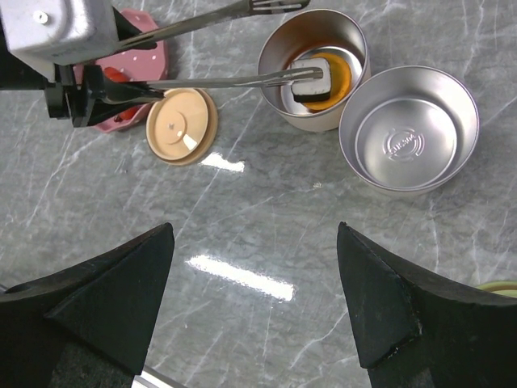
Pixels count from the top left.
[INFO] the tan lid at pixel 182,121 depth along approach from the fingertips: 28 centimeters
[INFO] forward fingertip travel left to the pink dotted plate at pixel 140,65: 38 centimeters
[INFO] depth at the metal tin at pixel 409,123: 33 centimeters
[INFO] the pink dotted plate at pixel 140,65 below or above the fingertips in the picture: above
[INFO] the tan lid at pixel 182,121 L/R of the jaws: left
